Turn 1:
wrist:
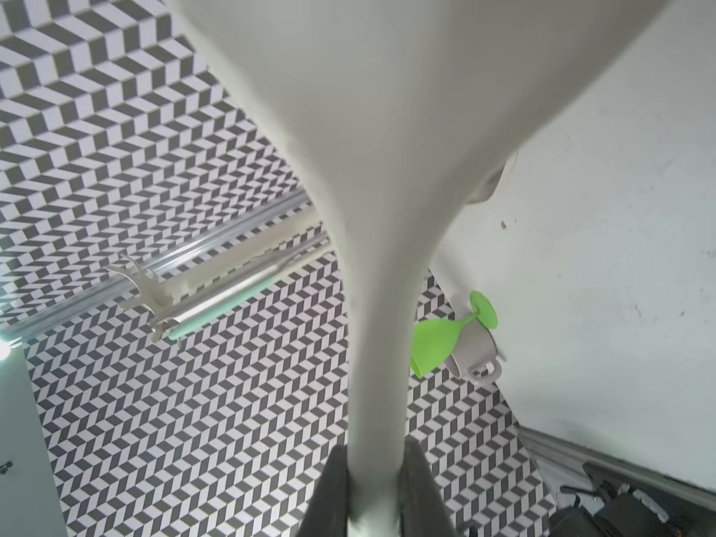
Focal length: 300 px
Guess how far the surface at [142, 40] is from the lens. 37.5 cm.
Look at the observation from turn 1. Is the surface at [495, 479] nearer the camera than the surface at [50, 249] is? No.
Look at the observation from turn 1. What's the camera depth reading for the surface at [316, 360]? 69.6 cm.
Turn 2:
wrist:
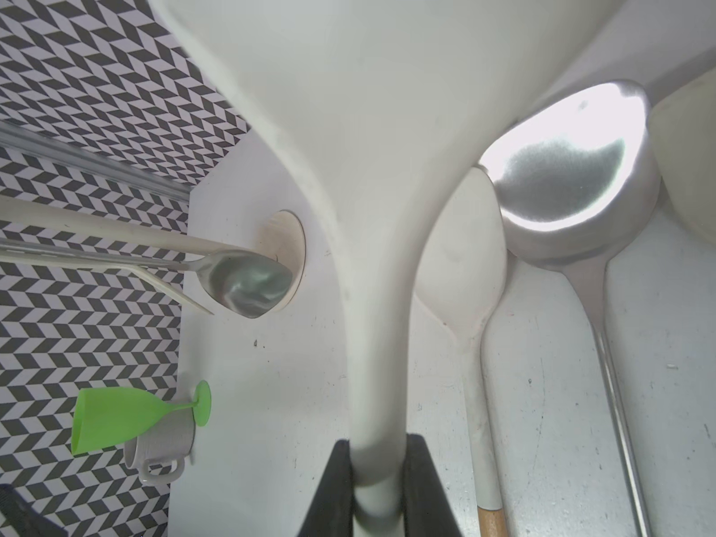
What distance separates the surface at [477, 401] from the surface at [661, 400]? 9.8 cm.
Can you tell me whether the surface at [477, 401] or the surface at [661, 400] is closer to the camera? The surface at [661, 400].
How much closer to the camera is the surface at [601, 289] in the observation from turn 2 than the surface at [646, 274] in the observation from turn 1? 7.6 cm.
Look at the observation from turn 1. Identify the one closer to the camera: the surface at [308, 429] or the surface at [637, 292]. The surface at [637, 292].
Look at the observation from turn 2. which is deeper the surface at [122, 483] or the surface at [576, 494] The surface at [122, 483].
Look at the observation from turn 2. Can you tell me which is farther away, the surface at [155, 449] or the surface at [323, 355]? The surface at [155, 449].
